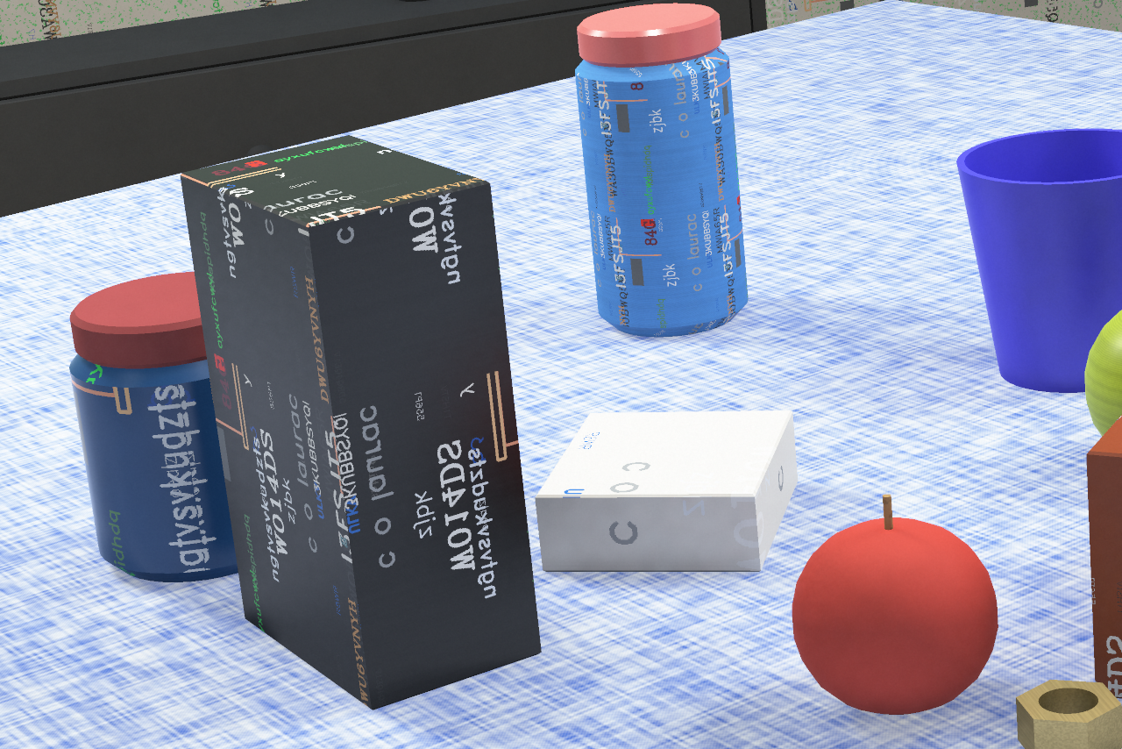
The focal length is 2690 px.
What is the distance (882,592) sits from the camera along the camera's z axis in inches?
29.88

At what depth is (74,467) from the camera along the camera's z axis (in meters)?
1.065

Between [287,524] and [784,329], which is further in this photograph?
[784,329]

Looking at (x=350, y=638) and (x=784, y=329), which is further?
(x=784, y=329)

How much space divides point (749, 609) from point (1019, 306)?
219mm

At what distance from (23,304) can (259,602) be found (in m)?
0.454

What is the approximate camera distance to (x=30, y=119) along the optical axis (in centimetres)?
211.5

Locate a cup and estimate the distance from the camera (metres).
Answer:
[1047,247], 1.009 metres

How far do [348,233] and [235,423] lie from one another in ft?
0.354

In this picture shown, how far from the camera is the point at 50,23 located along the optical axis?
12.975 ft

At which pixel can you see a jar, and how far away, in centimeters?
(661, 169), 112.0 centimeters

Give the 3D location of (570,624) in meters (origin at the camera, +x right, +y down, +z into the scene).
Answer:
(0.003, 0.081, 0.872)

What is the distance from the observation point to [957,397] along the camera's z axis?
1041mm

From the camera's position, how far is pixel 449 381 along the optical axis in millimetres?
812

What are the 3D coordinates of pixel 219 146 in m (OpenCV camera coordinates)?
(-0.275, -0.184, 2.167)

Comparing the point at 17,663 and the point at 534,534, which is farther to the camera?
the point at 534,534

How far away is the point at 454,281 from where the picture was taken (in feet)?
2.640

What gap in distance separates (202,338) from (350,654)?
14.1 centimetres

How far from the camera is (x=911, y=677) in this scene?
0.761 metres
